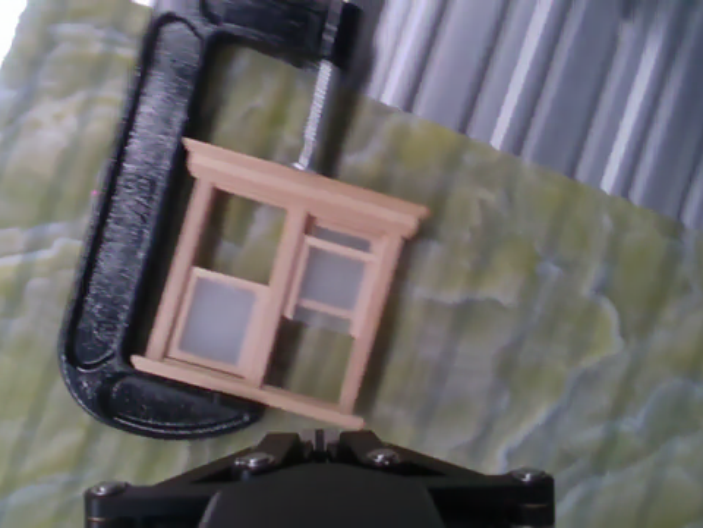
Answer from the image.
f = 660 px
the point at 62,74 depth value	43.1cm
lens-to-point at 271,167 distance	41.6cm
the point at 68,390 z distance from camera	43.0cm
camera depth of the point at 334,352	44.0cm
